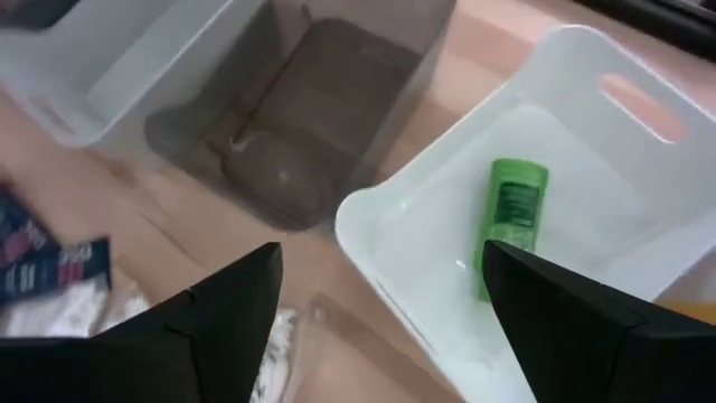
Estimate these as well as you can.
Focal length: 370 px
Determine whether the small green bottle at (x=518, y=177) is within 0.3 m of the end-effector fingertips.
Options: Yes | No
Yes
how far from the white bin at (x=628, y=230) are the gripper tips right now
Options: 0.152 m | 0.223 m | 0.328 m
0.223 m
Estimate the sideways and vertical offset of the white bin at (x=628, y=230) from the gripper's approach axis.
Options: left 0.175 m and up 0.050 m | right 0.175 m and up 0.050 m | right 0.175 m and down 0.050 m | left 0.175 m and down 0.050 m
right 0.175 m and down 0.050 m
